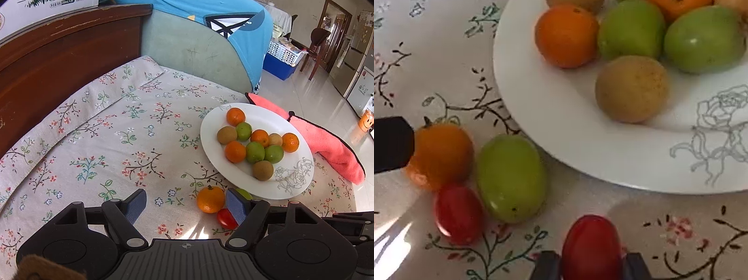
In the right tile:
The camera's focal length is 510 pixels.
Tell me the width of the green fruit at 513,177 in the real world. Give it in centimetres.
That'd be about 2.8 cm.

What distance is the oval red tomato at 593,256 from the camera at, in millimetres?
Estimated at 134 mm.

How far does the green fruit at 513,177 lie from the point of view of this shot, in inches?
Depth: 7.4 in.

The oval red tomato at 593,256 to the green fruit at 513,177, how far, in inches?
roughly 2.5 in

